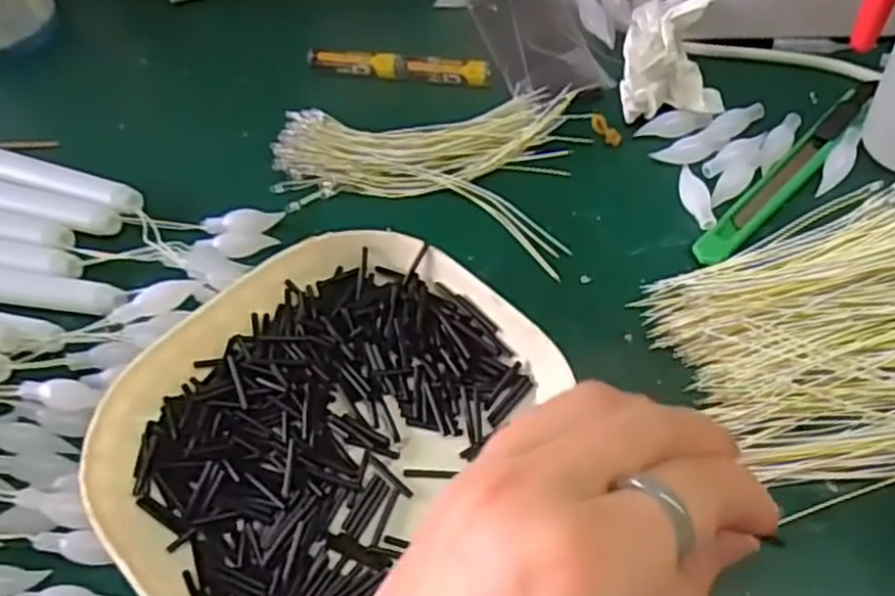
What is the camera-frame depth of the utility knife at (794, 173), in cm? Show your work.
Edges: (697, 263), (875, 86)
Physical size across the line of sight: about 10.1 cm
Apparent size = sqrt((875 - 697)^2 + (263 - 86)^2) = 251 px
Focal length: about 750 px
Depth = focal length * physical size / apparent size = 750 * 10.1 / 251 = 30.2 cm
